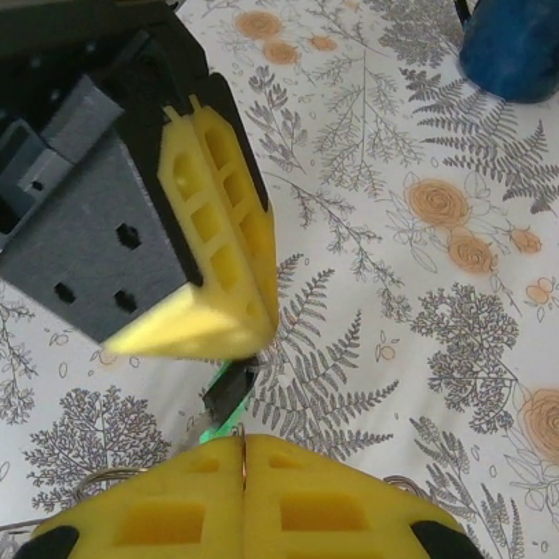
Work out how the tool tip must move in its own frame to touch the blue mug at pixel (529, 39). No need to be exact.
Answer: The gripper should go 0.20m right, 0.05m up and 0.32m forward.
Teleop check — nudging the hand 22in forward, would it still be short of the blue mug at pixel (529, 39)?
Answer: Nope.
